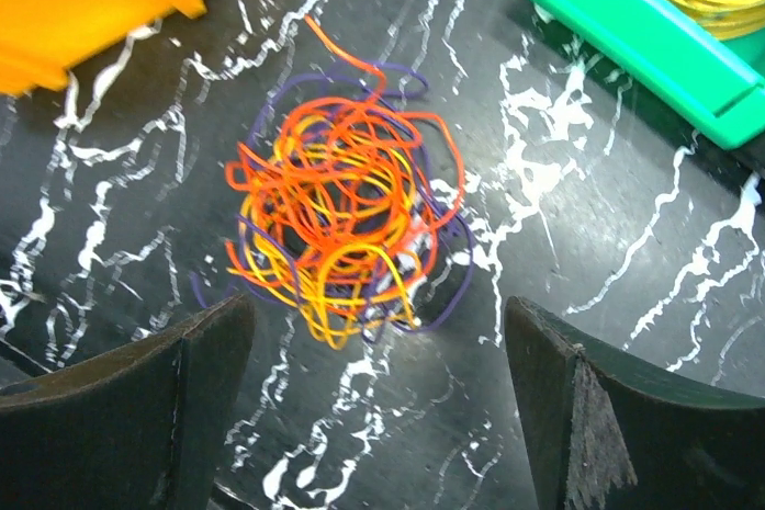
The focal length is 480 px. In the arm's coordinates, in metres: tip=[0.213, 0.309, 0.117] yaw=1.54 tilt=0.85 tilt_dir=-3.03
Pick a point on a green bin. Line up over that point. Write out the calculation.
Green bin: at (733, 82)
Going straight down, the gripper lands at: (412, 278)
Offset right in the picture ≈ 0.132 m
Offset up in the picture ≈ 0.082 m
Picture right, in the arm's axes = (cos(yaw), sin(yaw)) = (cos(1.54), sin(1.54)) = (0.031, 1.000)
Picture up, in the arm's axes = (-sin(yaw), cos(yaw)) = (-1.000, 0.031)
Move = offset right * picture right + offset up * picture up = 0.132 * (0.031, 1.000) + 0.082 * (-1.000, 0.031) = (-0.078, 0.135) m
Goal = tip + move = (0.213, 0.309) + (-0.078, 0.135) = (0.135, 0.444) m
Length of the move = sqrt((-0.078)^2 + 0.135^2) = 0.156 m
Lined up before the move (within 0.02 m)? 0.156 >= 0.02, so no
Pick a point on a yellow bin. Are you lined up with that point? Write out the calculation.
Yellow bin: at (17, 30)
Going straight down, the gripper lands at: (412, 278)
Offset right in the picture ≈ -0.175 m
Offset up in the picture ≈ 0.117 m
Picture right, in the arm's axes = (cos(yaw), sin(yaw)) = (cos(1.54), sin(1.54)) = (0.031, 1.000)
Picture up, in the arm's axes = (-sin(yaw), cos(yaw)) = (-1.000, 0.031)
Move = offset right * picture right + offset up * picture up = -0.175 * (0.031, 1.000) + 0.117 * (-1.000, 0.031) = (-0.122, -0.171) m
Goal = tip + move = (0.213, 0.309) + (-0.122, -0.171) = (0.091, 0.138) m
Length of the move = sqrt((-0.122)^2 + (-0.171)^2) = 0.210 m
Lined up (within 0.02 m)? 0.210 >= 0.02, so no
